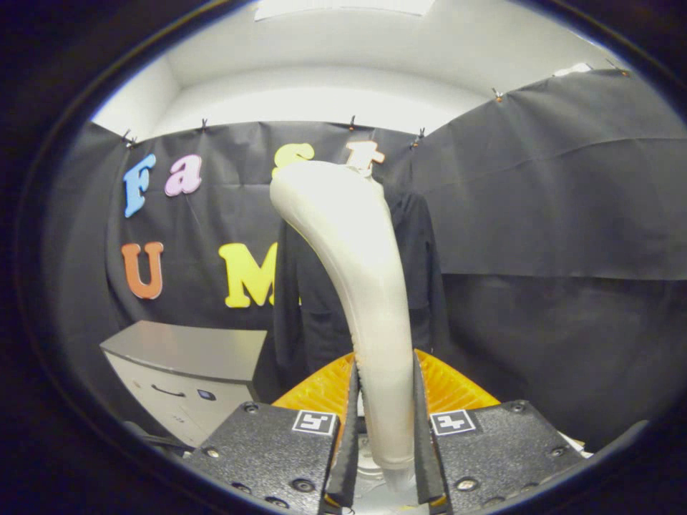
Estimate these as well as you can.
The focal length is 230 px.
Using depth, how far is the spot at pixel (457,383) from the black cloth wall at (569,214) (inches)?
approximately 14.2 in
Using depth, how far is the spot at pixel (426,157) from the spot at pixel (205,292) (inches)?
approximately 32.9 in
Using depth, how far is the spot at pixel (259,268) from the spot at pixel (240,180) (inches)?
approximately 13.0 in
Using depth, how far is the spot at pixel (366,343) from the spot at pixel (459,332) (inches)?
approximately 19.9 in
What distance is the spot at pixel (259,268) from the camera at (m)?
approximately 0.667 m
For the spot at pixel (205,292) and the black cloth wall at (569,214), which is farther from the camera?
the spot at pixel (205,292)
